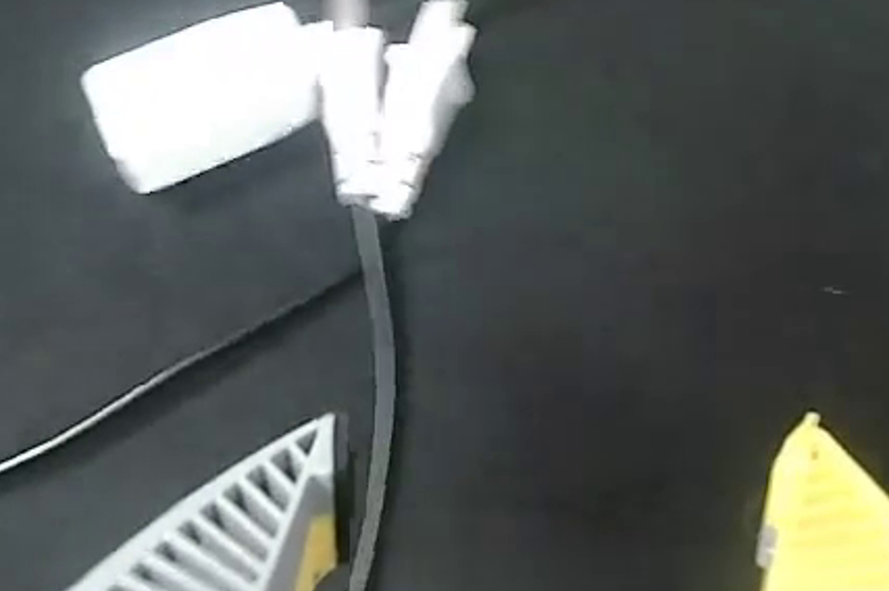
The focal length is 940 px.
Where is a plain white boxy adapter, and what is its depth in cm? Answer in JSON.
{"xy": [188, 103], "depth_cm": 21.9}
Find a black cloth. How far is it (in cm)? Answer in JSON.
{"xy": [688, 234], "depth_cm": 21.1}
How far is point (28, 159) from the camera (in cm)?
23.5
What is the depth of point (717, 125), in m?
0.22
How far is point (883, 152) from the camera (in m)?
0.21
